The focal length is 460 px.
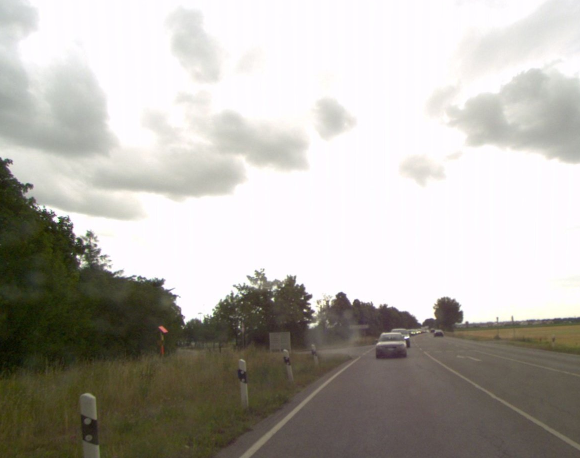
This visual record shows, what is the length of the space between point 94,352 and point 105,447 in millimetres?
15609

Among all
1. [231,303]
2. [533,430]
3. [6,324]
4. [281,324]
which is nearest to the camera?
[533,430]

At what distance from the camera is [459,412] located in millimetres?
7887

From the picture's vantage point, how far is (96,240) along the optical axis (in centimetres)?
6308

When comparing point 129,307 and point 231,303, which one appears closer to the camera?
point 129,307

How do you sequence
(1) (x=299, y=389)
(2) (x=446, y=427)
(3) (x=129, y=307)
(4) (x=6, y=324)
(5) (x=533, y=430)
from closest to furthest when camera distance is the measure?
(5) (x=533, y=430) → (2) (x=446, y=427) → (1) (x=299, y=389) → (4) (x=6, y=324) → (3) (x=129, y=307)

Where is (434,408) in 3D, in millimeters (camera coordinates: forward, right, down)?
(8461, 2962, 3586)

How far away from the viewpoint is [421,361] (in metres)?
20.8

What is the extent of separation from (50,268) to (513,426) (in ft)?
57.2

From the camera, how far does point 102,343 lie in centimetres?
2233

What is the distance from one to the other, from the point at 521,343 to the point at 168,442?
3573 centimetres

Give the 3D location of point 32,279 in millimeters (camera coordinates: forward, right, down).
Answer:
(17943, -8699, 1986)

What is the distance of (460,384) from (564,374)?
441 cm

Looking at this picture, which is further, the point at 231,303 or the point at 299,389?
the point at 231,303

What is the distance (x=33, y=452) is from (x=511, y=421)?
757 centimetres

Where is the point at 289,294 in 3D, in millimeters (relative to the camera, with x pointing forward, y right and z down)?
(54942, 334, 7835)

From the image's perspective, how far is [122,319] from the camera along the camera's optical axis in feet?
79.5

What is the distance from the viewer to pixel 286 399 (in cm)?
1052

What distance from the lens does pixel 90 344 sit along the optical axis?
2180 cm

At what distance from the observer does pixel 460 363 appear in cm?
1891

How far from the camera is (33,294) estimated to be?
60.3 feet

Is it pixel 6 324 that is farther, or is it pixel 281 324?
pixel 281 324

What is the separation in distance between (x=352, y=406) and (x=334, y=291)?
6335cm
